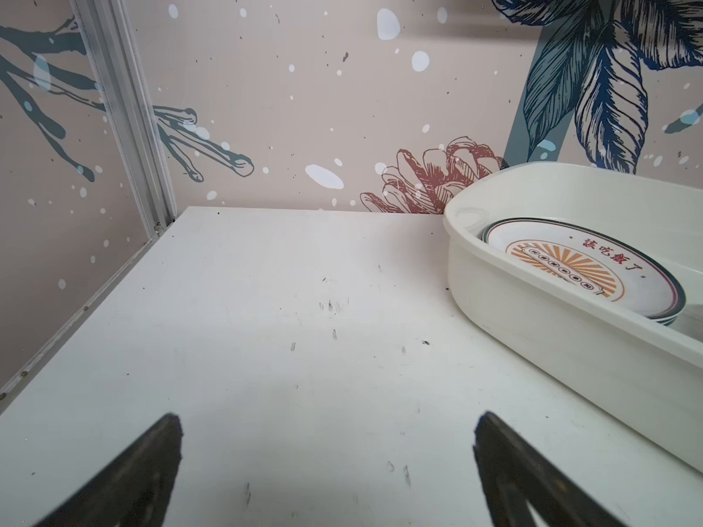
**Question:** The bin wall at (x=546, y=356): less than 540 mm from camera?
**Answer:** Yes.

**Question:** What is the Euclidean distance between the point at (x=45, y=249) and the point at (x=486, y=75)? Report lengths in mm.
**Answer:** 574

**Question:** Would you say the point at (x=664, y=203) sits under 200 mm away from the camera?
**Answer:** No.

